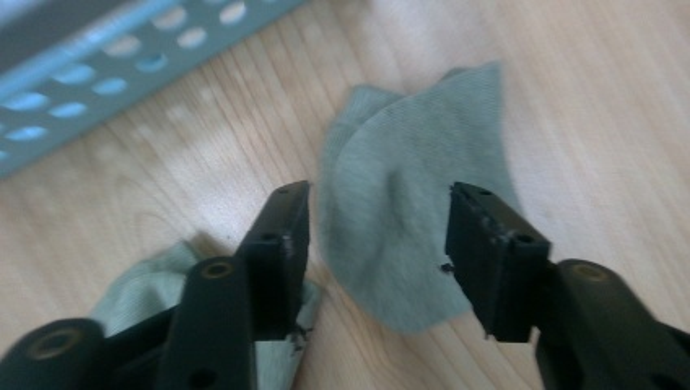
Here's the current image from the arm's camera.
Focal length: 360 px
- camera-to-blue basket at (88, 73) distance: 9.8 centimetres
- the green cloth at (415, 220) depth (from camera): 12.7 centimetres
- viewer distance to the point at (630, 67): 13.8 centimetres
